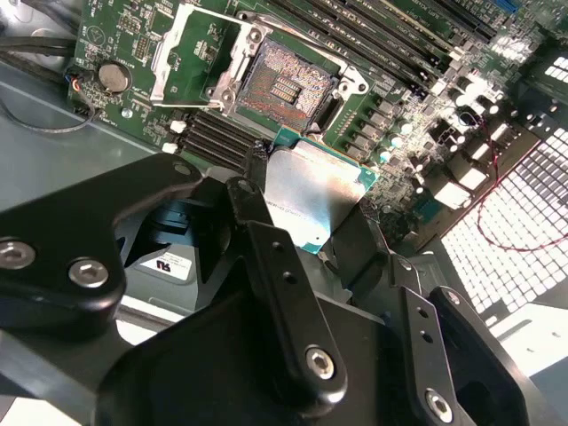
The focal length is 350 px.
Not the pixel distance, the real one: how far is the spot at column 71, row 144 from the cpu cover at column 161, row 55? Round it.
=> 10 centimetres
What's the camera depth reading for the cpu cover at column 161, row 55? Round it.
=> 19 centimetres
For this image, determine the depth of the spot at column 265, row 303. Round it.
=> 7 centimetres
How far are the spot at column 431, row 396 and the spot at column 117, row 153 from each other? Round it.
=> 26 centimetres
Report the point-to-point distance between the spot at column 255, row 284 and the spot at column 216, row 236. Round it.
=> 3 centimetres
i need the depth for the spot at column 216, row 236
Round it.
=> 11 centimetres
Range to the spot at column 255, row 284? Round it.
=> 8 centimetres
